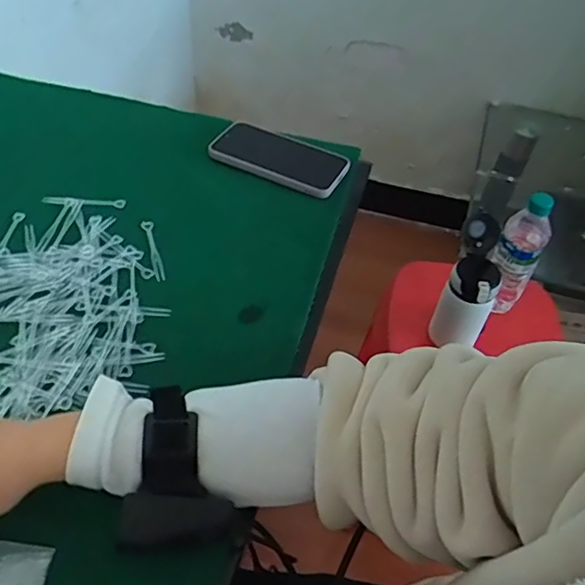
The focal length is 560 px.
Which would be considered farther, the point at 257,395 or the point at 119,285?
the point at 119,285

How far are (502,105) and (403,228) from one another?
1.438 ft

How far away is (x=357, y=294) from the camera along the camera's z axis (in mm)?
1552

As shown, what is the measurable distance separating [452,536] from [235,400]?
0.532ft

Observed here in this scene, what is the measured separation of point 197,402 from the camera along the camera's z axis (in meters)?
0.391

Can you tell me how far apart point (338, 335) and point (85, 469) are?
3.832 ft

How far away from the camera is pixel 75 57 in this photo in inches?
42.08

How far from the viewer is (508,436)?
0.950ft

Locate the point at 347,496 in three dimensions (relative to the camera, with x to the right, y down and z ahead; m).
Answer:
(0.036, 0.131, 0.362)

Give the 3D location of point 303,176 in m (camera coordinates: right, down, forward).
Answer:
(0.012, -0.128, 0.626)

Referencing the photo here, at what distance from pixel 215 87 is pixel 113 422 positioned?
4.637 ft

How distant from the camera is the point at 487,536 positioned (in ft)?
0.978

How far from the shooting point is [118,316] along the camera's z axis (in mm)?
500

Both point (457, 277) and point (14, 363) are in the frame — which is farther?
point (457, 277)

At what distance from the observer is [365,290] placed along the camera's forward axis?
1572 millimetres

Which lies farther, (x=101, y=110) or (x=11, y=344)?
(x=101, y=110)

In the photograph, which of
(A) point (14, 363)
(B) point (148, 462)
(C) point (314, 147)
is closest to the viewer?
(B) point (148, 462)

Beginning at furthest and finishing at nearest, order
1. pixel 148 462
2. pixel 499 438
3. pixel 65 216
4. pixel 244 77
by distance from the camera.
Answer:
pixel 244 77
pixel 65 216
pixel 148 462
pixel 499 438

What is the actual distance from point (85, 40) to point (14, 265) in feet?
2.241

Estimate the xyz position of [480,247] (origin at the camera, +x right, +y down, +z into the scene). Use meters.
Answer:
(0.267, -0.064, 0.801)

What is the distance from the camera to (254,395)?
39.4 cm

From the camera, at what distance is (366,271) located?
1577 mm

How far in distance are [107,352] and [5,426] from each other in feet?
0.387
